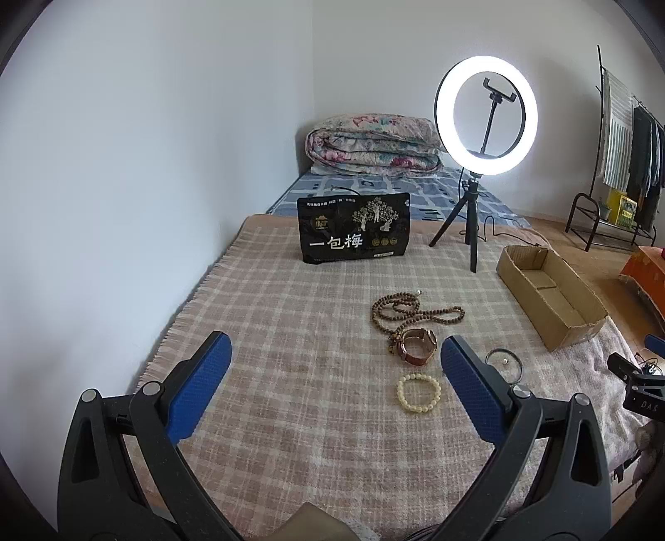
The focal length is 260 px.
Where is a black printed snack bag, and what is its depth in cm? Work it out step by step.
Position in the image: (349, 226)
Opposite edges: (299, 231), (409, 223)
Size in pixels = √((409 − 299)² + (231 − 223)²) = 110 px
Real size ≈ 23.5 cm
Depth = focal length × real size / size in pixels = 260 × 23.5 / 110 = 55.5 cm
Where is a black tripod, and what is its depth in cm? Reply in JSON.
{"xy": [497, 96], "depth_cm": 33.9}
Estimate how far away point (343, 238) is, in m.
0.533
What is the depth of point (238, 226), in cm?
68.0
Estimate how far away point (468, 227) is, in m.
0.585
